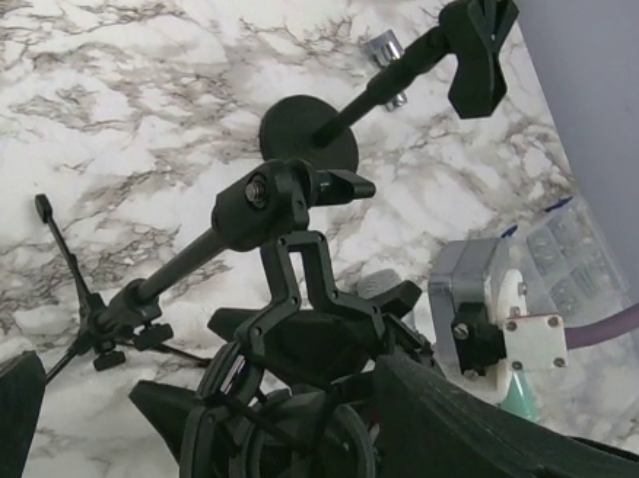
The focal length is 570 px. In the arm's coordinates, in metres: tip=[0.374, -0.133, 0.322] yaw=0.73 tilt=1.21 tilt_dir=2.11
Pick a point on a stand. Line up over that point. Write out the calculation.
Stand: at (301, 128)
Going straight down, the gripper lands at: (43, 435)
Offset right in the image ≈ 0.210 m
Offset up in the image ≈ 0.293 m
Image right, in the arm's axes = (cos(yaw), sin(yaw)) = (cos(0.73), sin(0.73)) = (0.745, 0.667)
Image up, in the arm's axes = (-sin(yaw), cos(yaw)) = (-0.667, 0.745)
Move = offset right × image right + offset up × image up = 0.210 × (0.745, 0.667) + 0.293 × (-0.667, 0.745) = (-0.039, 0.358) m
New position = tip + move = (0.374, -0.133) + (-0.039, 0.358) = (0.335, 0.225) m
Distance to move = √((-0.039)² + 0.358²) = 0.360 m
Lined up already (within 0.02 m)? 0.360 ≥ 0.02, so no
